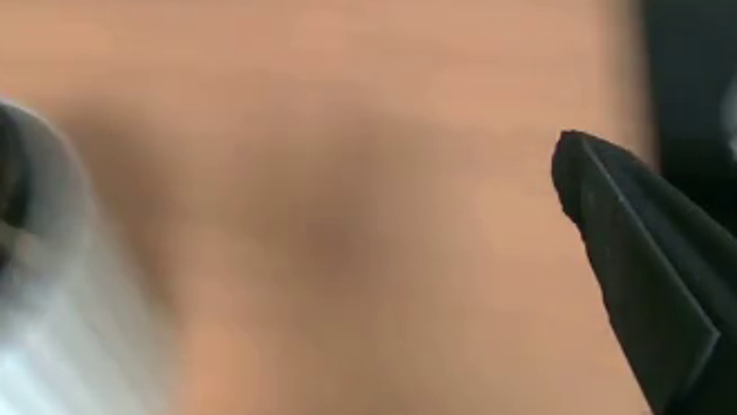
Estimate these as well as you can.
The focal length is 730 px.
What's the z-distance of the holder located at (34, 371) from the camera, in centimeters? 26.9
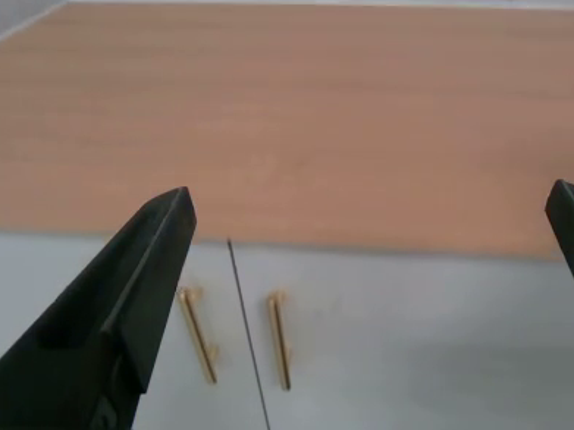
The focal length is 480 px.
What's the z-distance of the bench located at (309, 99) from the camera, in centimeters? 54.4
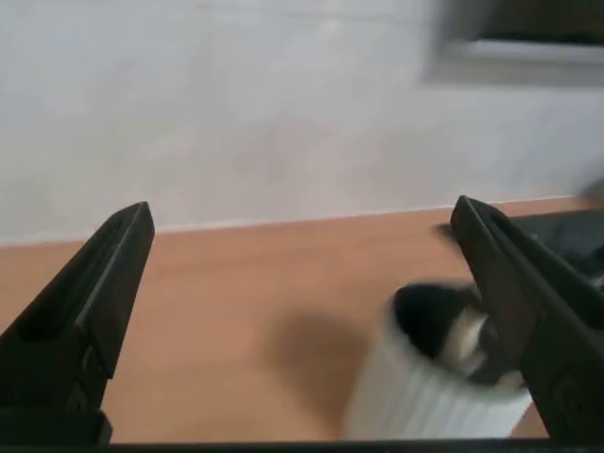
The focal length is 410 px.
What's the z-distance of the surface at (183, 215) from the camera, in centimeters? 81.9
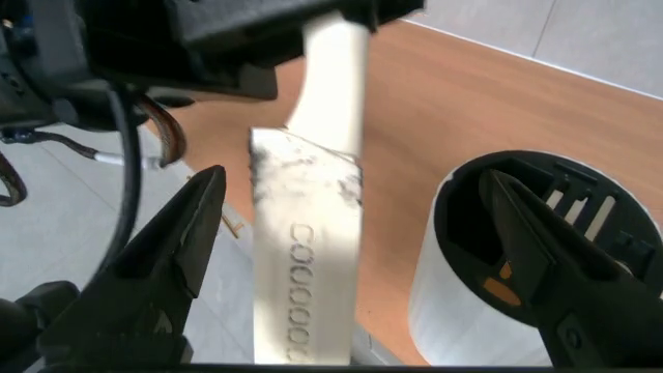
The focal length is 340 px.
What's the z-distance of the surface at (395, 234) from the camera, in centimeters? 47.4
